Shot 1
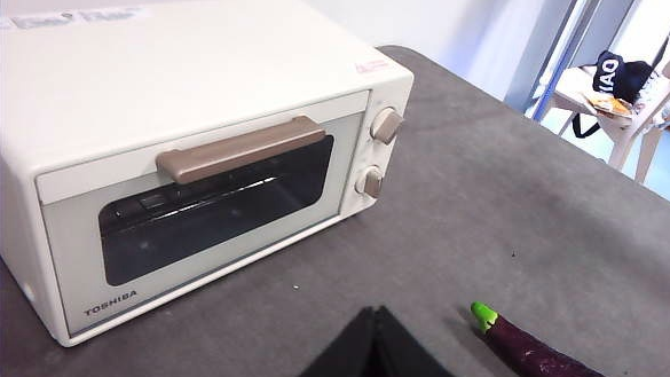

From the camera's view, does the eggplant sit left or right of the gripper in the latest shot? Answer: right
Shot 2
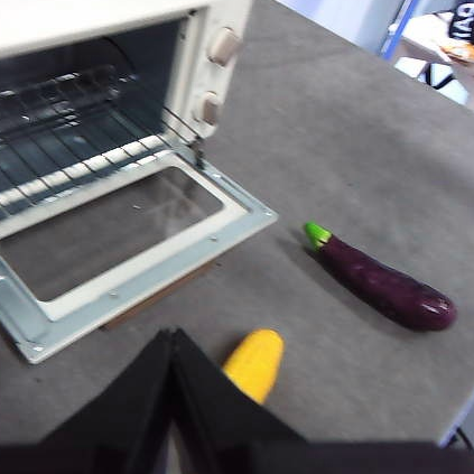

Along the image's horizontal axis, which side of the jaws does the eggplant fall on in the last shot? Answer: right
